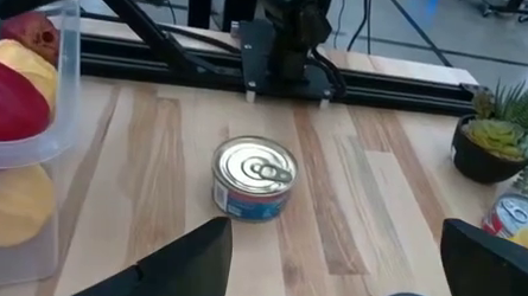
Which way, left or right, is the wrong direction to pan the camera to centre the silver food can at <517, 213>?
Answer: Left.
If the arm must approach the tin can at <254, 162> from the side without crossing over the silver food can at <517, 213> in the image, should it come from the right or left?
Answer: Left.
